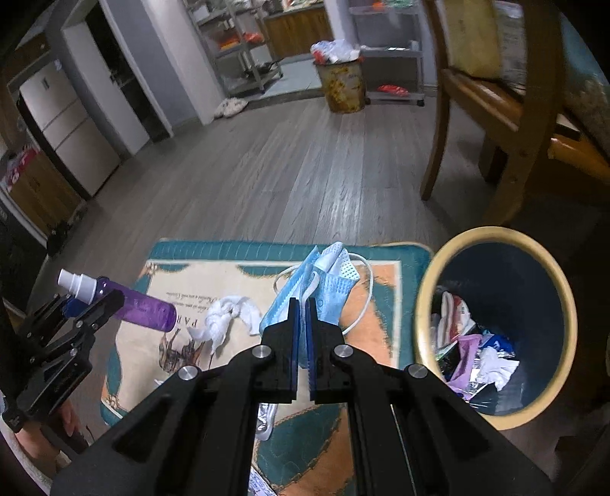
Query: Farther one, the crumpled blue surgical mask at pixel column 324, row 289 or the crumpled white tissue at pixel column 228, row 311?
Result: the crumpled white tissue
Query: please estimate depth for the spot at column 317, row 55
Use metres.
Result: 0.858 metres
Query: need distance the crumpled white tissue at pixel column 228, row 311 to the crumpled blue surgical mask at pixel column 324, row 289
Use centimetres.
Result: 19.3 centimetres
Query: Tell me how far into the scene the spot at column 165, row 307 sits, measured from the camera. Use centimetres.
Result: 19.3 centimetres
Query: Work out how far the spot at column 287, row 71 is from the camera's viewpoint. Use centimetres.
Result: 205.9 centimetres
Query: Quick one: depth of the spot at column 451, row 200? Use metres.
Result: 0.601 metres
